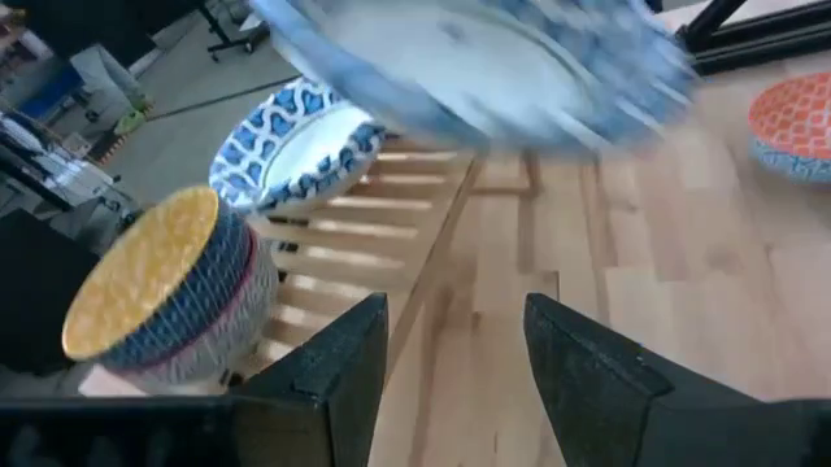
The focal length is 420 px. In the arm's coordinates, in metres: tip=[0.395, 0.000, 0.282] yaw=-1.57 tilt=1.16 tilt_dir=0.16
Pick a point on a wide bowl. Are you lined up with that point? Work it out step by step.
Wide bowl: pixel (165, 252)
Spot straight below the gripper: below the picture
Error right in the picture ≈ -0.207 m
Error up in the picture ≈ 0.127 m
Picture right, in the arm's axes = (cos(yaw), sin(yaw)) = (cos(-1.57), sin(-1.57)) = (0.001, -1.000)
Picture up, in the arm's axes = (-sin(yaw), cos(yaw)) = (1.000, 0.001)
Move = error right × picture right + error up × picture up = -0.207 × (0.001, -1.000) + 0.127 × (1.000, 0.001) = (0.127, 0.207) m
Target = tip + move = (0.395, 0.000) + (0.127, 0.207) = (0.522, 0.207) m
Distance to move = √(0.127² + 0.207²) = 0.243 m
Lined up (within 0.02 m)? 0.243 ≥ 0.02, so no
